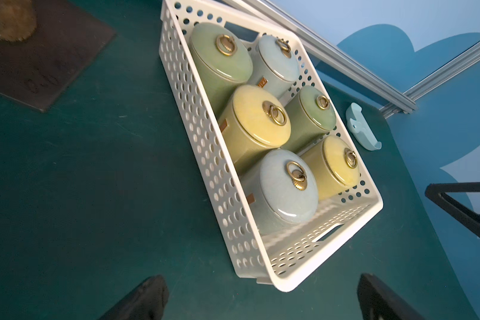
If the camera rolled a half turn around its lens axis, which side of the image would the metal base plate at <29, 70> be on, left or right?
Right
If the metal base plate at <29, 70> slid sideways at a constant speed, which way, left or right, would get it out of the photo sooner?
Left
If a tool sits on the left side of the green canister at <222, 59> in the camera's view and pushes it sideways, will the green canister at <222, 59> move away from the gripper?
No
